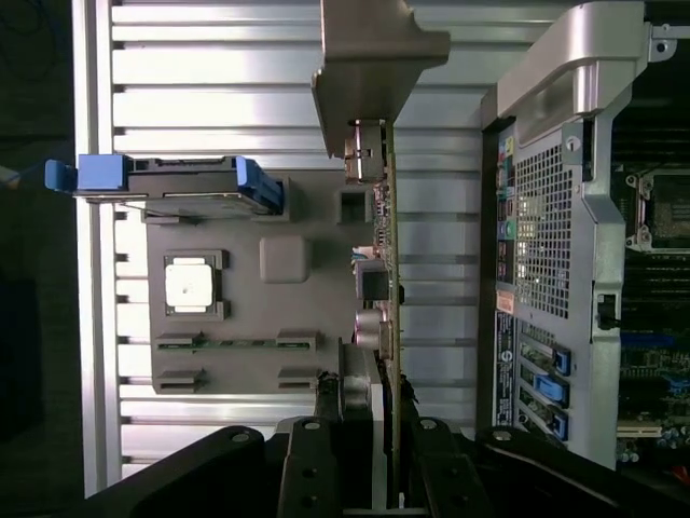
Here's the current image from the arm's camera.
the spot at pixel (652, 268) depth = 0.381m
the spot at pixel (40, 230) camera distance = 1.243m
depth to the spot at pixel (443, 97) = 0.393m
